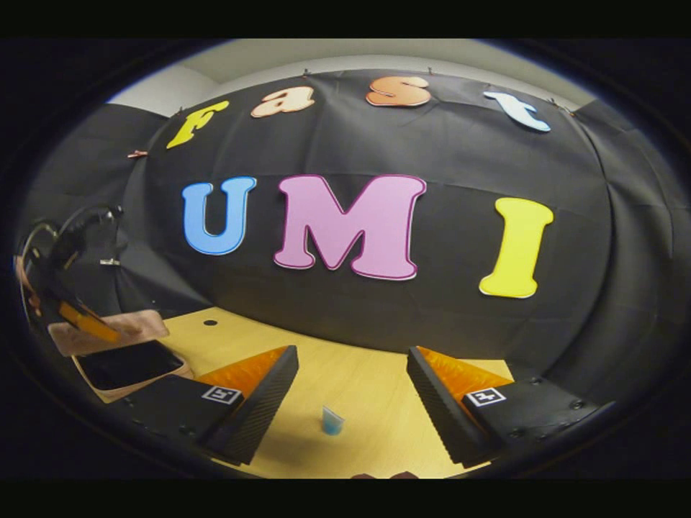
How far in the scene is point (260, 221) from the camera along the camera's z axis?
0.618 m

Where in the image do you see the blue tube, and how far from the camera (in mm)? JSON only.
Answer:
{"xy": [332, 421], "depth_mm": 244}

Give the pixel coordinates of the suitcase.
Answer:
(128, 364)

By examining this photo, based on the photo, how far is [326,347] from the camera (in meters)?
0.638

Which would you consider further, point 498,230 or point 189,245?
point 189,245

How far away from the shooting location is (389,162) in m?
0.494

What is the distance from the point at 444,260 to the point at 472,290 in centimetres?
12.0

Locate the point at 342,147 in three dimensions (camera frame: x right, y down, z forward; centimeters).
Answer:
(-0.9, -34.7, 51.8)

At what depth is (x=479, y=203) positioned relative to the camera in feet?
1.444

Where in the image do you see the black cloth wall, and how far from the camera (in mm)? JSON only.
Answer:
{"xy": [352, 143], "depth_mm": 510}

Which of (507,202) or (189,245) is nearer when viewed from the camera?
(507,202)

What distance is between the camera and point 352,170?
52.2 centimetres

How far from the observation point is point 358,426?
28.8 centimetres

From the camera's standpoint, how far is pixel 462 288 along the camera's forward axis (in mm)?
489

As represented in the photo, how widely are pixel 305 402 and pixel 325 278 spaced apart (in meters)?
0.369

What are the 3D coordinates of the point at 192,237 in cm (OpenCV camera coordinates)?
(-60.4, -11.4, 69.0)

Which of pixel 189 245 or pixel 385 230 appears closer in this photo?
pixel 385 230

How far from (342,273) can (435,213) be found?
29.3cm

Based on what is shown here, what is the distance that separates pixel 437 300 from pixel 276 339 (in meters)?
0.529

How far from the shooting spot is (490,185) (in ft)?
1.384
